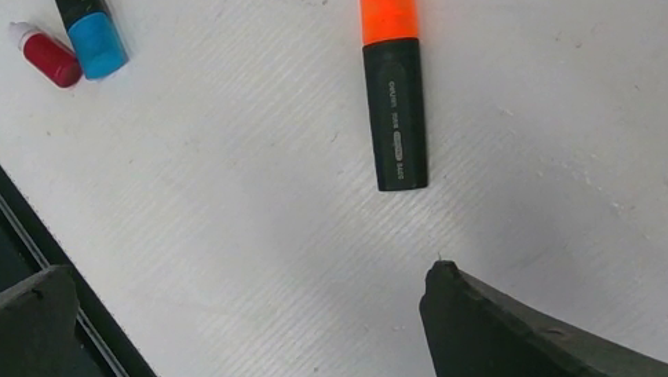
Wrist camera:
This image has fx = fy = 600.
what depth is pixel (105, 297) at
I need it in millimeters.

Around 342 mm.

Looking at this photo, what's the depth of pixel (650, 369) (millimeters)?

Around 89 mm.

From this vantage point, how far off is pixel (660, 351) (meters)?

Around 0.279 m.

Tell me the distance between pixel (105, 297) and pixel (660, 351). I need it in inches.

Around 11.3 in.

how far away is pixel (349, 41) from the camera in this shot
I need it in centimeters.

Around 31.9 cm.

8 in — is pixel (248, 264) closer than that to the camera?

No.

